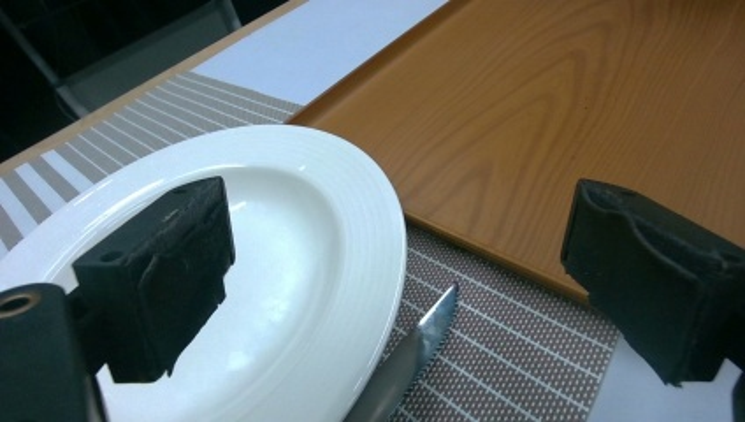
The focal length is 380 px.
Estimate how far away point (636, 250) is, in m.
0.071
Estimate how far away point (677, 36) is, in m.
0.269
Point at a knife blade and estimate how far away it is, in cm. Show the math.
Pixel: (413, 350)
Edges: (396, 350), (423, 370)
Size in pixels = √((423 - 396)² + (370 - 350)²) = 34 px
Physical size ≈ 1.3 cm
Depth = focal length · physical size / size in pixels = 380 · 1.3 / 34 = 14.5 cm
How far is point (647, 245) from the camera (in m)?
0.069
